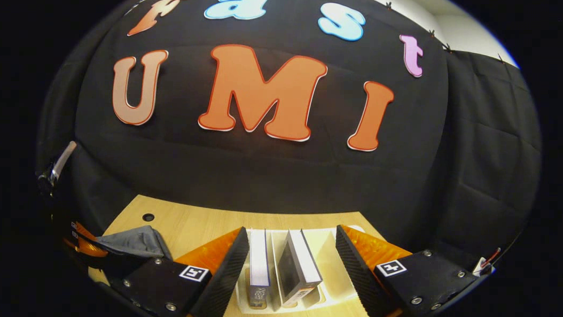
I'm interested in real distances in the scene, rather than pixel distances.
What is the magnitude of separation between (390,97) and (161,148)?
2.881ft

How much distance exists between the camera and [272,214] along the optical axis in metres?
0.692

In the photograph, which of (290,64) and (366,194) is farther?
(366,194)

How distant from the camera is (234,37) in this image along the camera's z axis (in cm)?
37.4

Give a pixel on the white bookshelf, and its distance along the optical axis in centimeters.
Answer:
(329, 245), 39.2 centimeters

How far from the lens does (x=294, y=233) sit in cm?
31.2

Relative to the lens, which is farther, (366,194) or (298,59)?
(366,194)

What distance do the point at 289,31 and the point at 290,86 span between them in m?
0.213

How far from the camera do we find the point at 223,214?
647 mm

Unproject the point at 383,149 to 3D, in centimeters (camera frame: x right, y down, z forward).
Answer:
(41.4, -4.2, 60.6)

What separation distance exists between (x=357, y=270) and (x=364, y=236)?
0.134 ft

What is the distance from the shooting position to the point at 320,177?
0.627 m

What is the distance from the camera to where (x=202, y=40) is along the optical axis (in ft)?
1.188

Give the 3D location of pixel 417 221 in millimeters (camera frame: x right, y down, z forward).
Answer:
(960, 510, 840)

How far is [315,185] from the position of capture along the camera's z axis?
64.3cm

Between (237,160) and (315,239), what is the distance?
1.224 feet

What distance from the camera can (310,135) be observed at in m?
0.545
